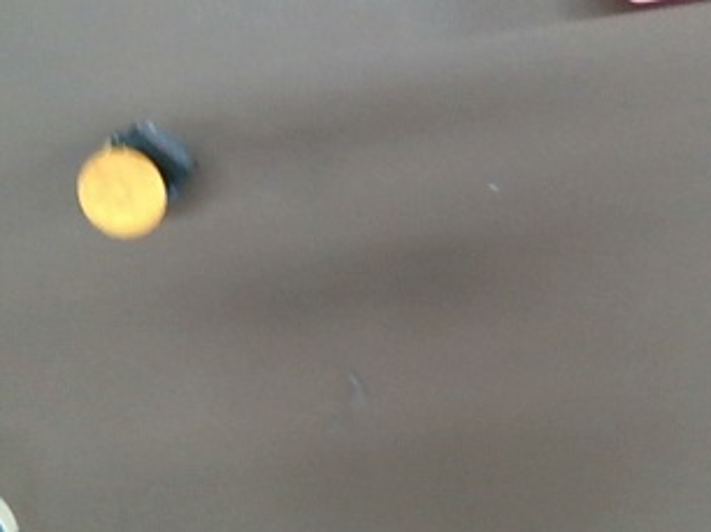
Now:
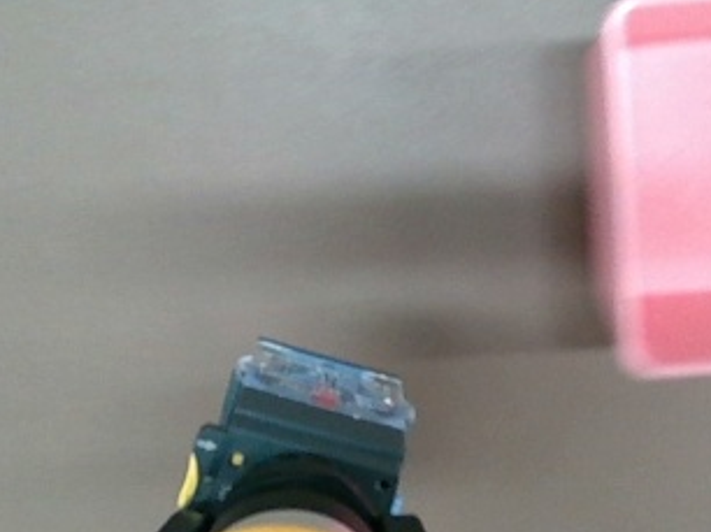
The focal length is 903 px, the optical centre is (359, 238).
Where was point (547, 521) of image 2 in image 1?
[568, 148]
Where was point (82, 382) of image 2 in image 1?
[225, 75]
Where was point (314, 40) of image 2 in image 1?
out of view
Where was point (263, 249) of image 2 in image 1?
out of view
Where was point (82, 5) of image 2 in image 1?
out of view
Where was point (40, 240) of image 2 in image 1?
out of view
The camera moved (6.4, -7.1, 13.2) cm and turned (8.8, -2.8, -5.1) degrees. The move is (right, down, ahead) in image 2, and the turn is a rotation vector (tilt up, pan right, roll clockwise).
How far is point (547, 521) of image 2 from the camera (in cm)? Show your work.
In image 1: (568, 148)
Lens distortion: small
Without the rotation = (568, 148) rotated by (-8.8, 2.8, 5.1) degrees = (616, 308)
Shift in y = 308 - 521 = -213 px
Pixels from centre = 308 - 238 = 70 px
Depth = (focal length * move down - pixels from centre * move ahead) / shift = (903 * (-7.1) - 70 * 13.2) / (-213) = (-6411.3 - 924) / (-213) = -7335.3 / (-213) = 34.4 cm
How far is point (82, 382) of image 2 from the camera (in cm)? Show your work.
In image 1: (225, 75)
Lens distortion: small
Without the rotation = (225, 75) rotated by (-8.8, 2.8, 5.1) degrees = (280, 207)
Shift in x = 280 - 82 = 198 px
Pixels from centre = 280 - 359 = -79 px
Depth = (focal length * move right - pixels from centre * move ahead) / shift = (903 * 6.4 - (-79) * 13.2) / 198 = (5779.2 - (-1042.8)) / 198 = 6822 / 198 = 34.5 cm
